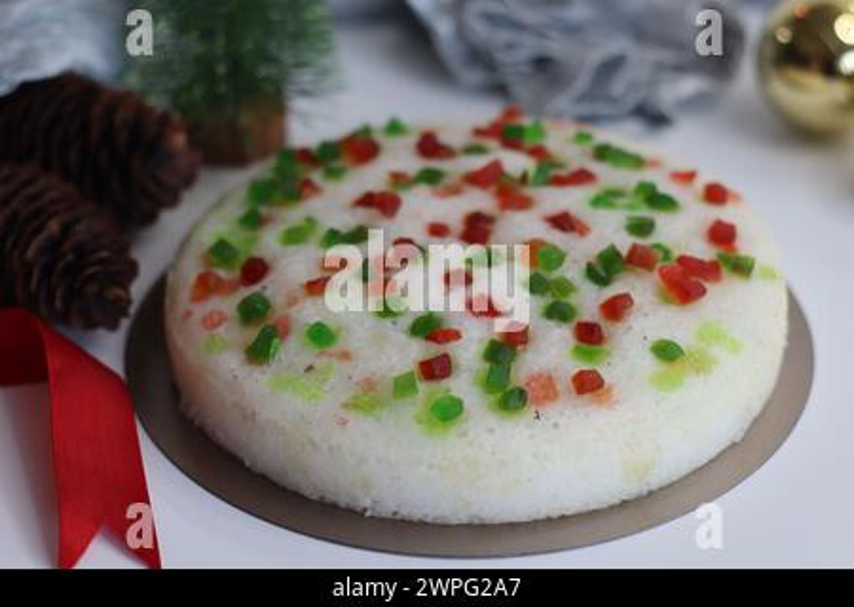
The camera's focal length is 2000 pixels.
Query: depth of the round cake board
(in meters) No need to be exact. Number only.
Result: 0.56
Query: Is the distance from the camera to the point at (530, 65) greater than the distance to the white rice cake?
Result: Yes.
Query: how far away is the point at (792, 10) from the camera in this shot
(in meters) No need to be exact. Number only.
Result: 0.73
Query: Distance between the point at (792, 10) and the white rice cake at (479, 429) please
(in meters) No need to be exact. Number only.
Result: 0.25
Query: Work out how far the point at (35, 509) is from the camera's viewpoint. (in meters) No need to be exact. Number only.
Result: 0.57
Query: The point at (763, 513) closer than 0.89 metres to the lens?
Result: Yes.
